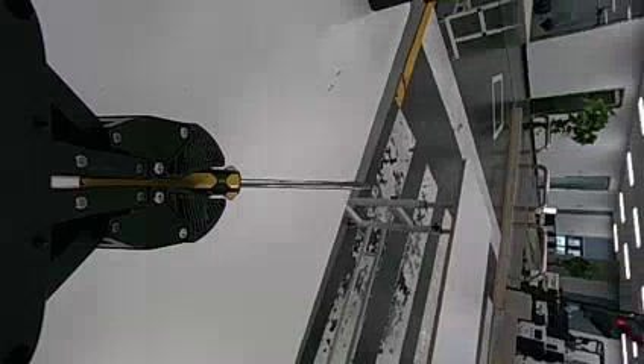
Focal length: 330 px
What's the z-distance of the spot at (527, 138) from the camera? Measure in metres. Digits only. 8.207
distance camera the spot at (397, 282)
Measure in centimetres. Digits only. 251.8
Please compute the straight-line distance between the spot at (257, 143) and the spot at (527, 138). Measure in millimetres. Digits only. 9375
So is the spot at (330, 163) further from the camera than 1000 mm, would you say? no
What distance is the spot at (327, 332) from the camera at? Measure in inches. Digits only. 70.8
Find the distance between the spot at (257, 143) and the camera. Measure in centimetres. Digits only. 41.2
